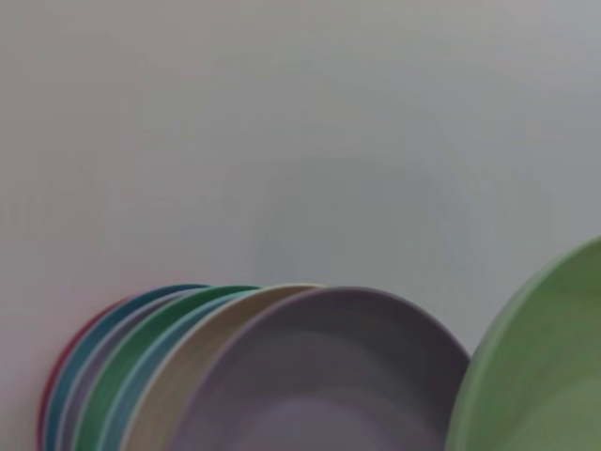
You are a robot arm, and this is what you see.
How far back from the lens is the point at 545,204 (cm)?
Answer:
55.7 cm
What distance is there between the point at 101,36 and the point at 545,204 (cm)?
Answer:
42.5 cm
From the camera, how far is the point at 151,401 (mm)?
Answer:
249 mm
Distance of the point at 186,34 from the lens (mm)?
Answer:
472 mm
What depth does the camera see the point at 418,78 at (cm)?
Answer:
53.7 cm
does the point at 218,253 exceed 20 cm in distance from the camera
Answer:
yes
